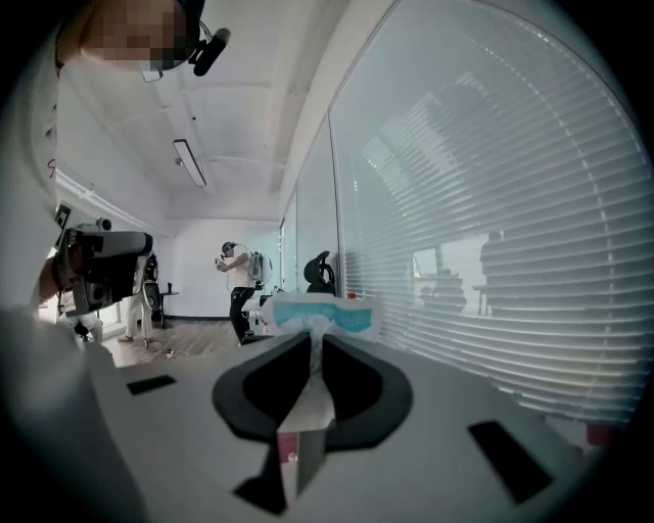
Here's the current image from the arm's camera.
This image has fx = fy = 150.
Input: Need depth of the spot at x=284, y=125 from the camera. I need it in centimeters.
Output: About 201.7 cm.
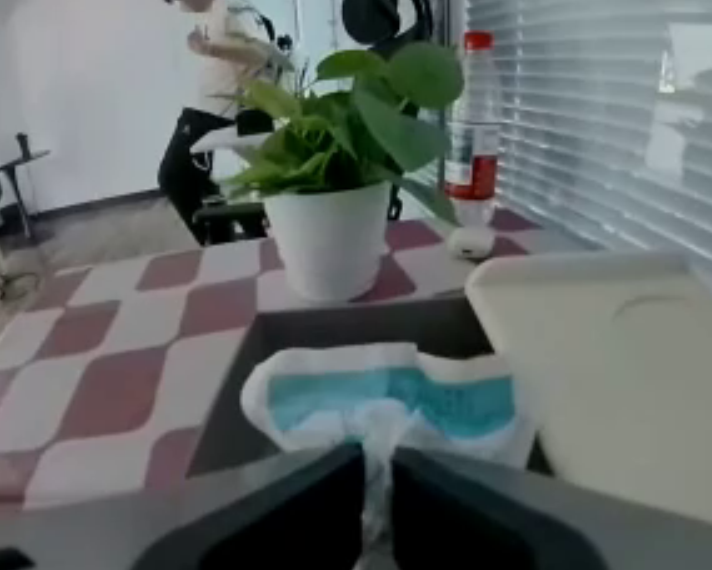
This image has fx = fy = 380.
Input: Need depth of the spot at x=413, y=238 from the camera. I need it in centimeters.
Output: About 43.8 cm.
